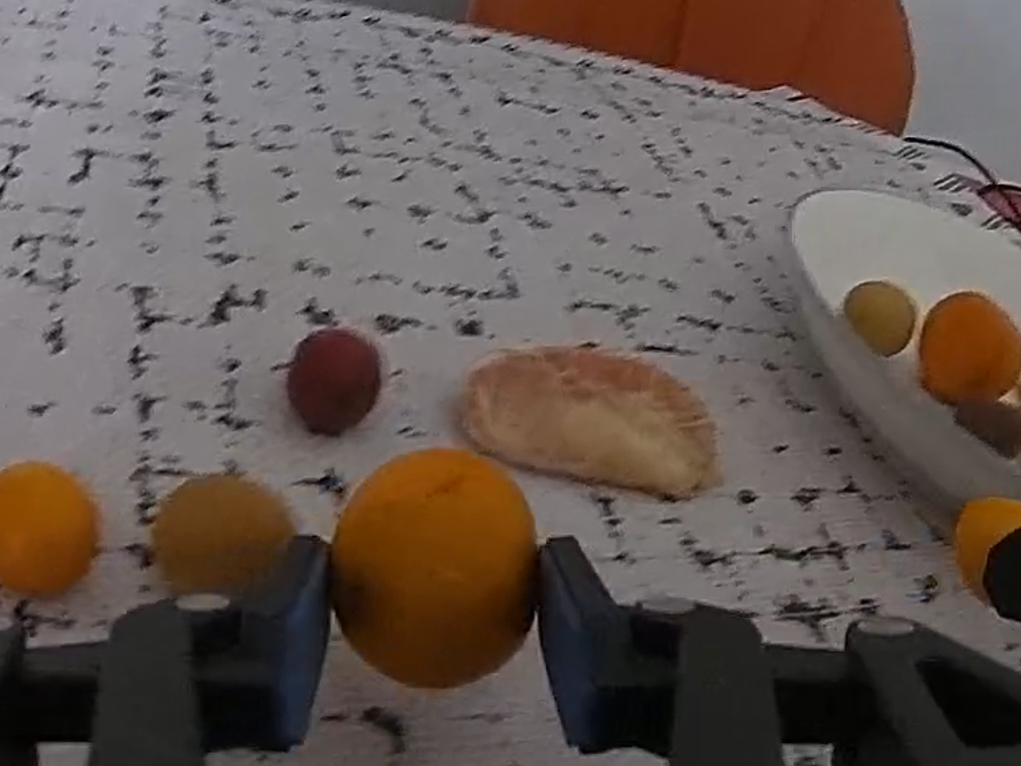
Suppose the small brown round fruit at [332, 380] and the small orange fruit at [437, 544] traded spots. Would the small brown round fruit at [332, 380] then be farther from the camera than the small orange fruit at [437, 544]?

no

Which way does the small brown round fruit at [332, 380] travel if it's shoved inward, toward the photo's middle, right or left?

right

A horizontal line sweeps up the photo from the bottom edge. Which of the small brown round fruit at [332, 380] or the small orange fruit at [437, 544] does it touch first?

the small orange fruit

